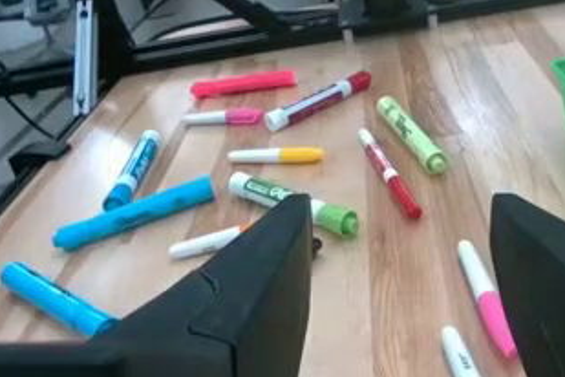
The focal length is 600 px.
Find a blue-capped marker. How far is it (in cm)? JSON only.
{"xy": [192, 193], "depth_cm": 45.7}
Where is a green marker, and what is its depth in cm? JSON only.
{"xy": [434, 160], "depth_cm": 44.2}
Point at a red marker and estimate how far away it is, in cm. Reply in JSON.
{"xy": [375, 156], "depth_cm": 46.5}
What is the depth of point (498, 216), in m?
0.101
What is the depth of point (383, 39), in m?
0.733
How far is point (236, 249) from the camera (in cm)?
8.1
